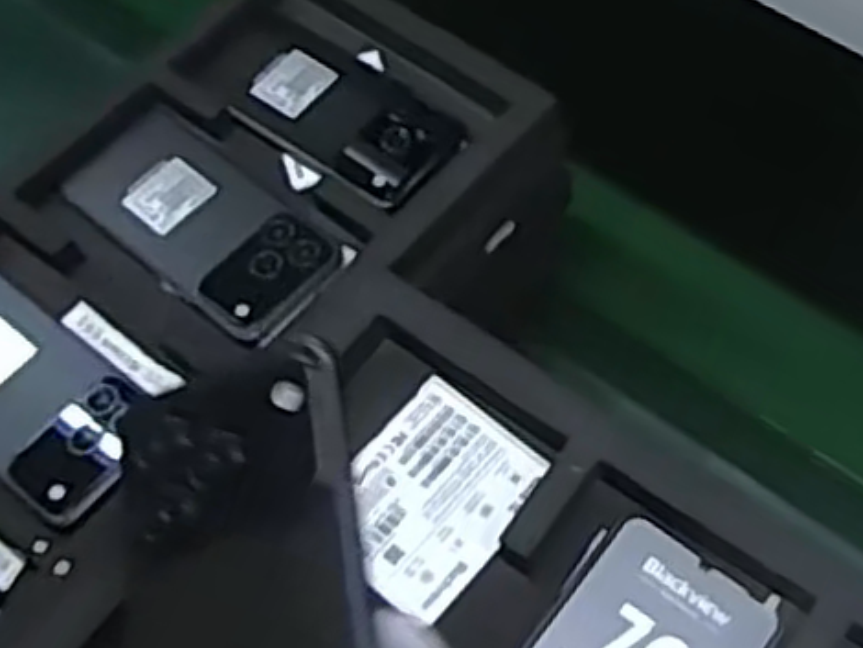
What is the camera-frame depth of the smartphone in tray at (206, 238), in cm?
67.1
